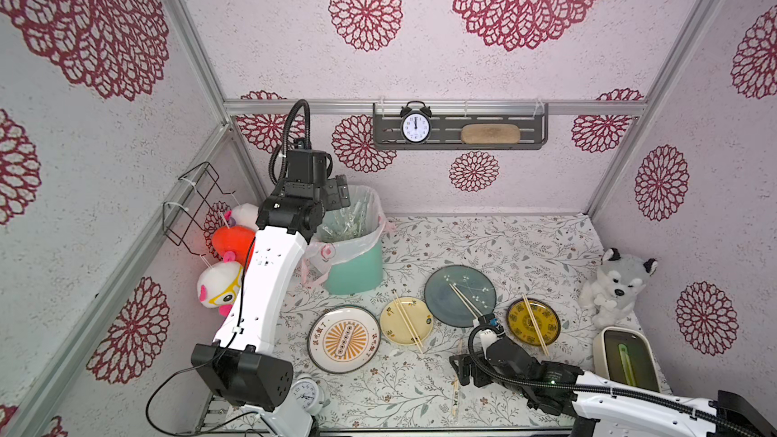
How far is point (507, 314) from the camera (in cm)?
97.2
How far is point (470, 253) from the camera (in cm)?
113.3
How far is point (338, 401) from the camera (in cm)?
83.4
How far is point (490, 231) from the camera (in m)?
1.195
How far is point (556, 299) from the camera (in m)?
1.019
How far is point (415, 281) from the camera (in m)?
1.060
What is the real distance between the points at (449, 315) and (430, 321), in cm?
5.7
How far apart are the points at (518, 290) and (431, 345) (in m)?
0.330
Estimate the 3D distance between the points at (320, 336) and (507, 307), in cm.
54.2
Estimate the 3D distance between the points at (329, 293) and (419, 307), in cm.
28.3
